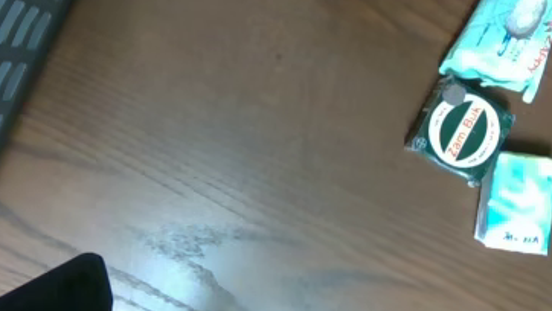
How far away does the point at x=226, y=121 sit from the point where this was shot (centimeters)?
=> 39.0
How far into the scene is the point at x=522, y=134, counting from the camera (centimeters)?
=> 38.4
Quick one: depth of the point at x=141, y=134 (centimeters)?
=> 39.3
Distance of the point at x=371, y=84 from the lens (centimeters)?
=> 38.5
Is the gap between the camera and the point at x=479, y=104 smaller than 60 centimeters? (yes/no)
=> Yes.
